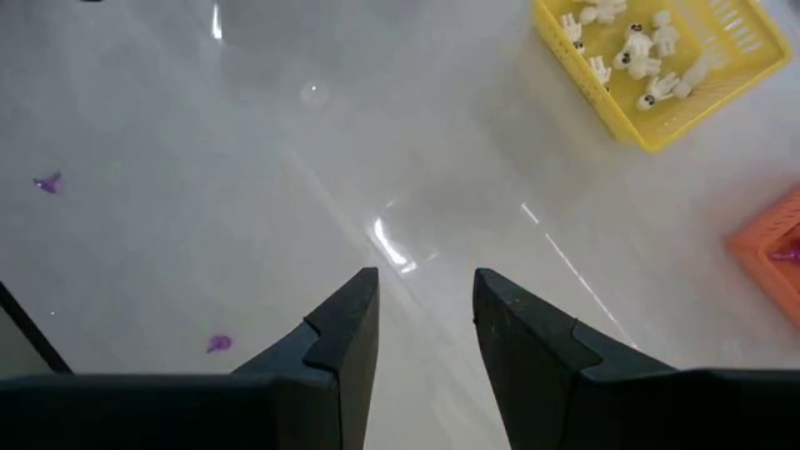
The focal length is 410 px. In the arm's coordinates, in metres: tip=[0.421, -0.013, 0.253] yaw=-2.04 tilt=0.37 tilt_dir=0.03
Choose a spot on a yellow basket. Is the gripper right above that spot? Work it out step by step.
Yellow basket: pixel (726, 26)
Going straight down, the gripper lands at: (463, 236)
Offset right in the picture ≈ 0.189 m
Offset up in the picture ≈ 0.158 m
Picture right, in the arm's axes = (cos(yaw), sin(yaw)) = (cos(-2.04), sin(-2.04)) = (-0.452, -0.892)
Picture up, in the arm's axes = (-sin(yaw), cos(yaw)) = (0.892, -0.452)
Move = offset right × picture right + offset up × picture up = 0.189 × (-0.452, -0.892) + 0.158 × (0.892, -0.452) = (0.056, -0.240) m
Target = tip + move = (0.421, -0.013) + (0.056, -0.240) = (0.477, -0.253) m
Length of the move = √(0.056² + (-0.240)²) = 0.246 m
Lined up (within 0.02 m)? 0.246 ≥ 0.02, so no
